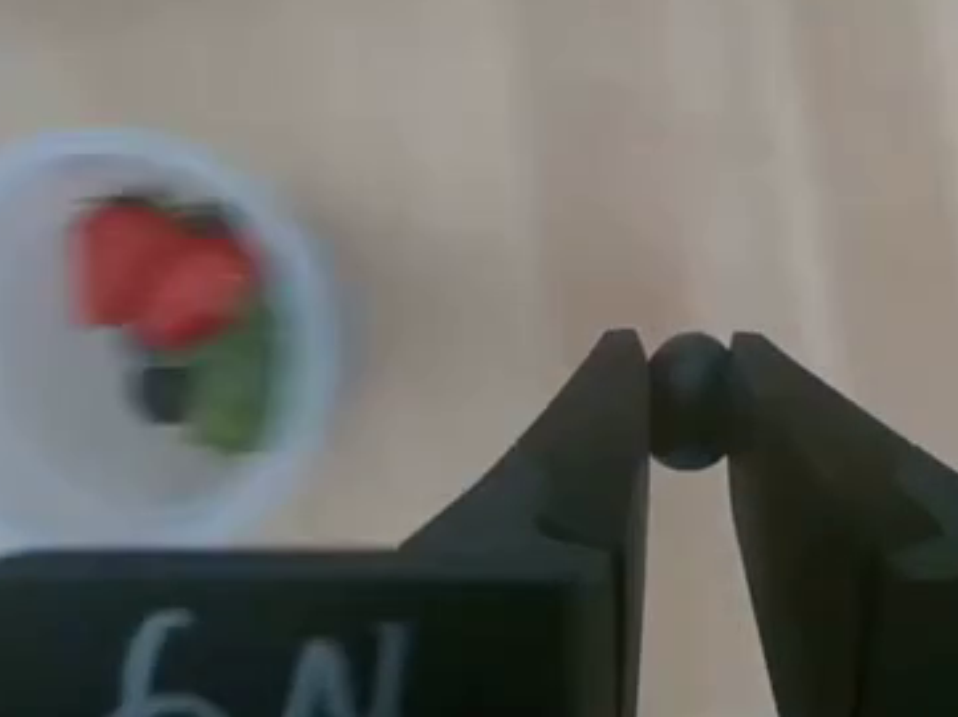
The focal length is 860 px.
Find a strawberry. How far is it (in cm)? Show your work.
Position in the image: (203, 288)
Endpoints: (149, 345), (240, 247)
Apparent size = sqrt((240 - 149)**2 + (345 - 247)**2) = 134 px
Real size ~ 3.5 cm
Depth = focal length * real size / apparent size = 860 * 3.5 / 134 = 22.5 cm
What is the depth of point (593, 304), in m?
0.282
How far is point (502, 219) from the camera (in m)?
0.281
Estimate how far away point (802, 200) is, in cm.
28.4
